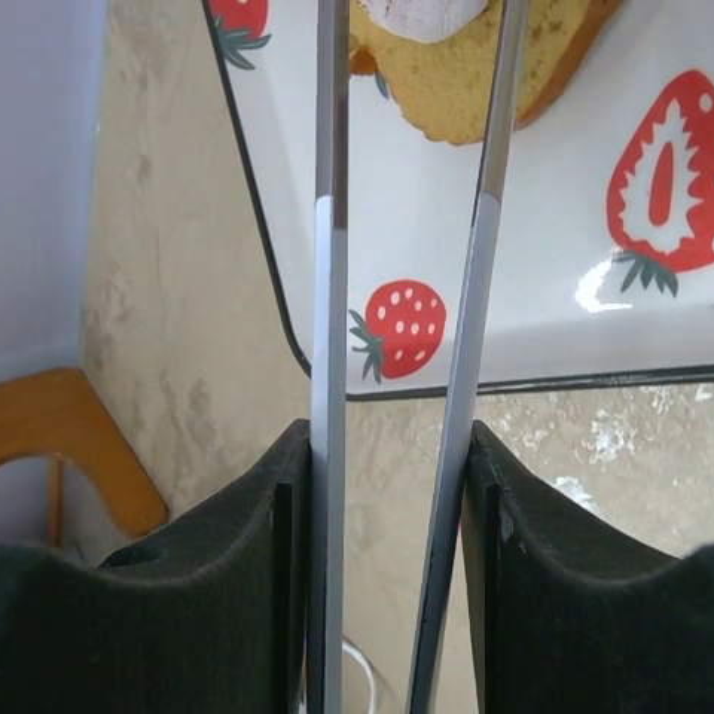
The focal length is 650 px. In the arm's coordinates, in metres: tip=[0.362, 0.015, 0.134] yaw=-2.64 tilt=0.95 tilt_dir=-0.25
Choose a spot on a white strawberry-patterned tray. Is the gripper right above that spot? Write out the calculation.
White strawberry-patterned tray: pixel (707, 219)
Spot straight below the gripper: (622, 341)
Error right in the picture ≈ 0.021 m
Error up in the picture ≈ 0.043 m
Picture right, in the arm's axes = (cos(yaw), sin(yaw)) = (cos(-2.64), sin(-2.64)) = (-0.877, -0.481)
Picture up, in the arm's axes = (-sin(yaw), cos(yaw)) = (0.481, -0.877)
Move = error right × picture right + error up × picture up = 0.021 × (-0.877, -0.481) + 0.043 × (0.481, -0.877) = (0.002, -0.048) m
New position = tip + move = (0.362, 0.015) + (0.002, -0.048) = (0.364, -0.033) m
Length of the move = √(0.002² + (-0.048)²) = 0.048 m
Lined up (within 0.02 m)? 0.048 ≥ 0.02, so no
